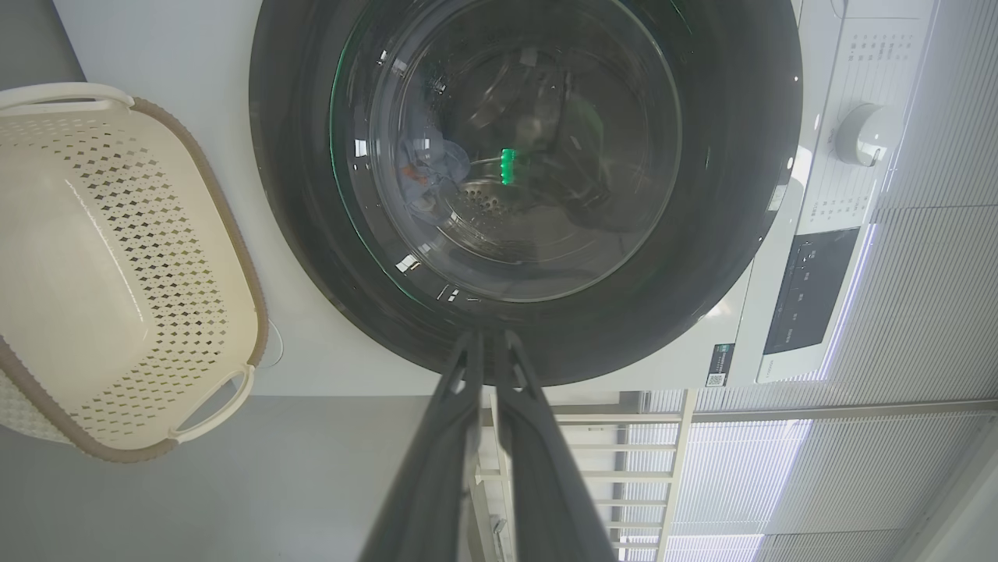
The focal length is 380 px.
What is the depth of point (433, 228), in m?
0.451
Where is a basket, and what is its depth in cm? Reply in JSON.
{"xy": [133, 314], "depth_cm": 44.4}
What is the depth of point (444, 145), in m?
0.422
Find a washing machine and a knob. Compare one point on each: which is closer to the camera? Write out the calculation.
Washing machine: pixel (580, 172), depth: about 41.1 cm
Knob: pixel (868, 135), depth: about 36.3 cm
Compare the depths: 36.3 < 41.1
Closer to the camera: knob
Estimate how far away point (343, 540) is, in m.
0.921
